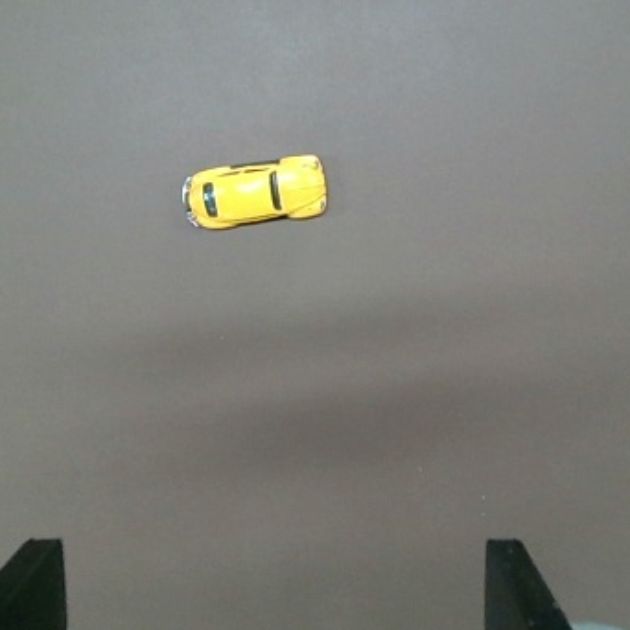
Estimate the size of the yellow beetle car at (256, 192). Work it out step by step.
Actual size ≈ 11.1 cm
Edges: (183, 201), (325, 184)
Size in pixels = √((325 - 183)² + (201 - 184)²) = 143 px
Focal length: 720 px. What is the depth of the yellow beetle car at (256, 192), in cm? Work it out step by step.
Distance = focal length · actual size / size in pixels = 720 · 11.1 / 143 = 55.9 cm
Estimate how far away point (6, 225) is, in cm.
56.8
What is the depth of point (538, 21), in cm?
54.5
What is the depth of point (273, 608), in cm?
62.7
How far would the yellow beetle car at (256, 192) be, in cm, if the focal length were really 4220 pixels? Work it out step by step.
Distance = focal length · actual size / size in pixels = 4220 · 11.1 / 143 = 327.6 cm
